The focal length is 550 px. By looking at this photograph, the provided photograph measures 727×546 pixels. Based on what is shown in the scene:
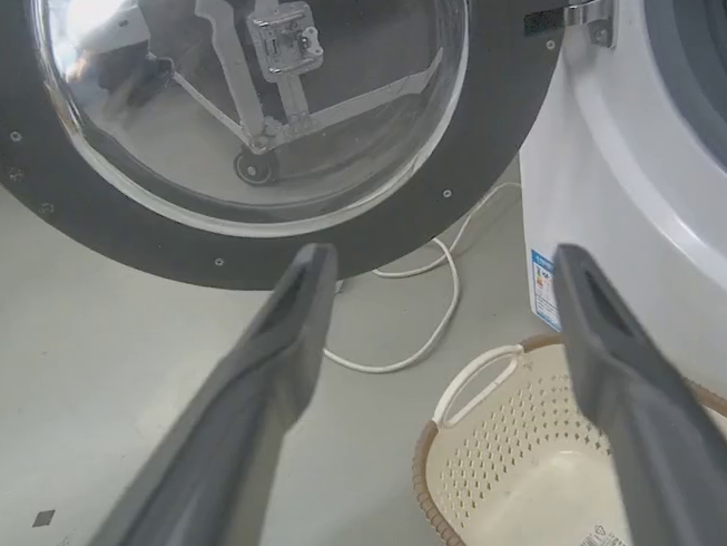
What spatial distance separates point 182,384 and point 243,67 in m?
0.576

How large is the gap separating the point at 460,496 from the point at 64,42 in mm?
498

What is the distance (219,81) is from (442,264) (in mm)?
594

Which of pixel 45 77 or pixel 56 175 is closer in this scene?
pixel 45 77

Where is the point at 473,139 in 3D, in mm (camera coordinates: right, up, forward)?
(92, 112, 444)

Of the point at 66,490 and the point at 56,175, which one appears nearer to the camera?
the point at 56,175

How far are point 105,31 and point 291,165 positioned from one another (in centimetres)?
14.7

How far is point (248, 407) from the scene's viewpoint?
7.9cm

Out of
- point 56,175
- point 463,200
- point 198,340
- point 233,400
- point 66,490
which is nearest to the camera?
point 233,400

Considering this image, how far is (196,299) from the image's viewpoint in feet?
3.233

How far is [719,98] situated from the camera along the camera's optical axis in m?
0.372

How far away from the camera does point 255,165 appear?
16.31 inches

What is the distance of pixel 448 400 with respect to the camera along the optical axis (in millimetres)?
485

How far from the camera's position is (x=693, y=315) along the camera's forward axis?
45.3 centimetres

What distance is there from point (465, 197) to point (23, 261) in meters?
1.122

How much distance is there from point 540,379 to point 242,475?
1.710ft

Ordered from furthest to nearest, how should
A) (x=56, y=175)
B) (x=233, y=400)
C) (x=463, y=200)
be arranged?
(x=463, y=200) > (x=56, y=175) > (x=233, y=400)

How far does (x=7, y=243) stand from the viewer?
4.380 ft

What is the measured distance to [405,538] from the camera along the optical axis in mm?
577

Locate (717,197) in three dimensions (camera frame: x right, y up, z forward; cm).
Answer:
(28.1, 5.9, 39.8)

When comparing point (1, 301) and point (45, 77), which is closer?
point (45, 77)

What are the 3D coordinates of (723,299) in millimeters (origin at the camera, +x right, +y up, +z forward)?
(294, -23, 415)

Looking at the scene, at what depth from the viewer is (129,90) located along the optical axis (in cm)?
37.8
